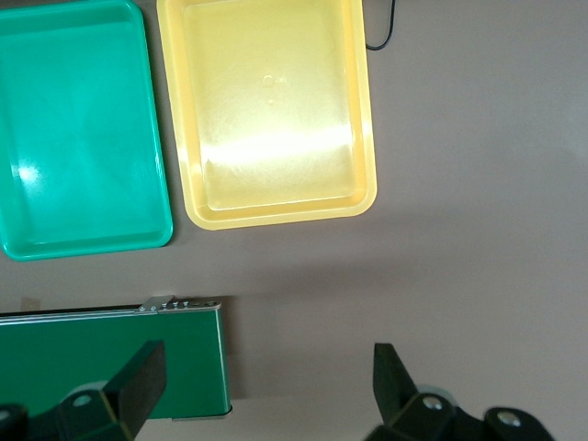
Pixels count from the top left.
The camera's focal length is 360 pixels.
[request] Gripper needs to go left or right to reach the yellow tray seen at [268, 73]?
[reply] Left
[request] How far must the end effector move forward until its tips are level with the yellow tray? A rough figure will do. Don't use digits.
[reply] Three hundred fifty-eight millimetres
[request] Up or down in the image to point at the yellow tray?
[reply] Up
